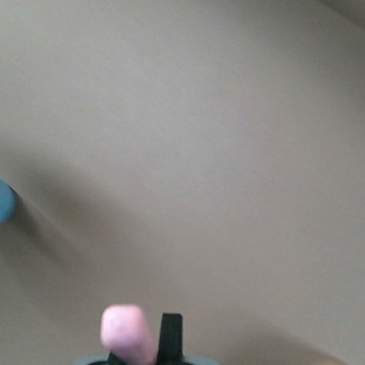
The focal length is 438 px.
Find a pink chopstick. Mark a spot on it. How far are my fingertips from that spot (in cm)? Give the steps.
Where the fingertips would meet: pixel (154, 340), depth ≈ 16.4 cm
Pink chopstick: pixel (126, 336), depth ≈ 12.3 cm
Ahead = object depth − fingertip depth = 12.3 − 16.4 = -4.1 cm
Right of the fingertips ≈ -0.5 cm
Down from the fingertips ≈ -1.6 cm
Distance = √(ahead² + right² + down²) = √((-4.1)² + (-0.5)² + (-1.6)²) = 4.4 cm
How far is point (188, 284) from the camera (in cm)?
49.8
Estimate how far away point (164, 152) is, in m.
0.52
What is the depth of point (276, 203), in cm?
49.5
